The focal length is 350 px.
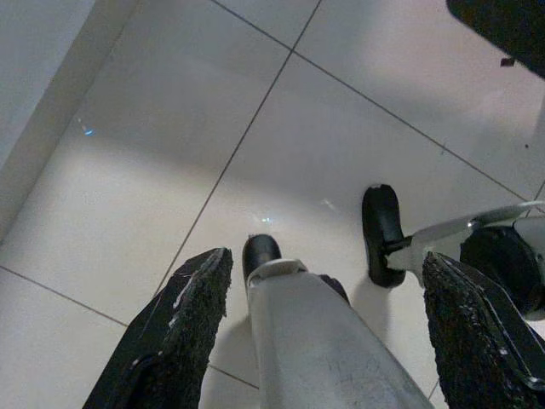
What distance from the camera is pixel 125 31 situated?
616 millimetres

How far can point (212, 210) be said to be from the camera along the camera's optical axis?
0.64 metres

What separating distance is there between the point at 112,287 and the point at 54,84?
13.62 inches

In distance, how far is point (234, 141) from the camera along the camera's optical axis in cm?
64.4

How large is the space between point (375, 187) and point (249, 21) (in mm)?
395

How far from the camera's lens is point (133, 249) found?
0.62 m

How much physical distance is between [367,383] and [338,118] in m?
0.60

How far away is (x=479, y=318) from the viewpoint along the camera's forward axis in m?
0.08

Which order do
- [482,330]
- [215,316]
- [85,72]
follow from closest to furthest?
[482,330], [215,316], [85,72]

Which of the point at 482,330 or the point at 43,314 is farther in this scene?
the point at 43,314

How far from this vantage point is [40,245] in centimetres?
60.9

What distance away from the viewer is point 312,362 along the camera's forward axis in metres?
0.15

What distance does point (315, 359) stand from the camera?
0.498 ft

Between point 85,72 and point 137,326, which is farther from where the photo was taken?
point 85,72

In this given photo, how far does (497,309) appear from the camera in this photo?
7.9cm

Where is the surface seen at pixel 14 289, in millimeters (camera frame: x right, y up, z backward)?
(-458, -150, -605)

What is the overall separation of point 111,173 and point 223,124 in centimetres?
21.9

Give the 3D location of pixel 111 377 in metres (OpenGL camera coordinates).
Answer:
(-0.032, -0.034, -0.067)

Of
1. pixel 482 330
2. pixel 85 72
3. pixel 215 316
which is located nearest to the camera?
pixel 482 330

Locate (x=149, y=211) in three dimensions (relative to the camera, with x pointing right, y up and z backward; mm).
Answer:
(-227, -15, -624)

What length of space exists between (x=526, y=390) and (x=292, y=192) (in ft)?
1.93

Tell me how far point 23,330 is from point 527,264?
74.9 centimetres
